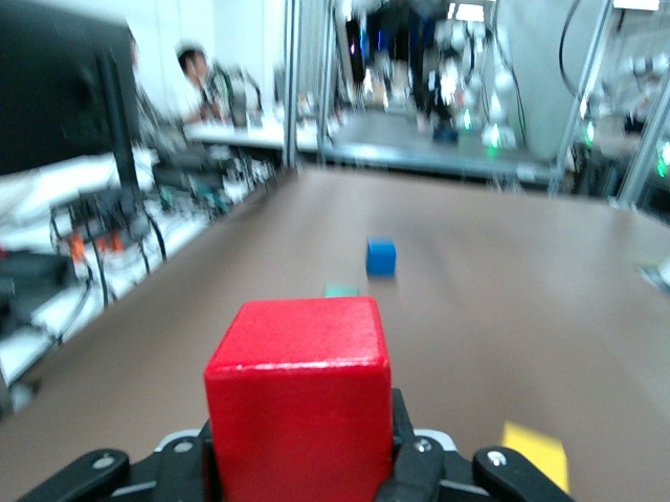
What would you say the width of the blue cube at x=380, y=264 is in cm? 5.1
